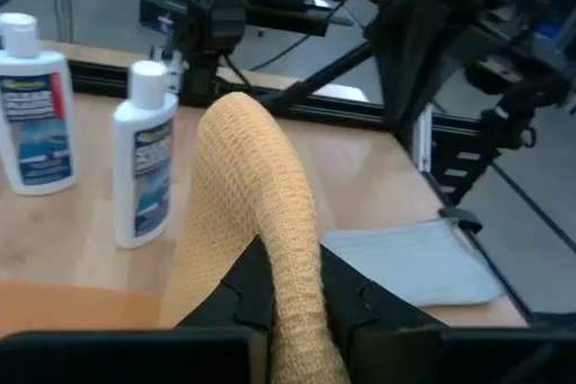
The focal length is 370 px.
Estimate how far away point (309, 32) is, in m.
0.997
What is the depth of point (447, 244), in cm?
43.5
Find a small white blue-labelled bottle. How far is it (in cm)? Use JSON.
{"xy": [24, 71], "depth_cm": 31.0}
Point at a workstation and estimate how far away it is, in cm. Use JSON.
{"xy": [34, 243], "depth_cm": 34.8}
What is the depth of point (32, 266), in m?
0.329
